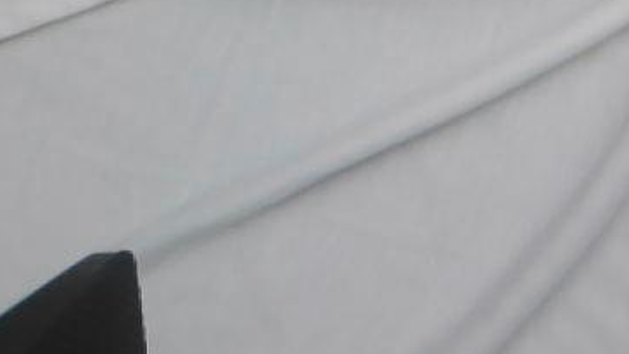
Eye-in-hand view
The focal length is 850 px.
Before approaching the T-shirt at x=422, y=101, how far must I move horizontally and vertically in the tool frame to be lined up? right 0.4 centimetres; down 6.8 centimetres
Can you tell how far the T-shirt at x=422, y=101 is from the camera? around 38.2 centimetres
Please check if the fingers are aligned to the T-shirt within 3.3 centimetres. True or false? false
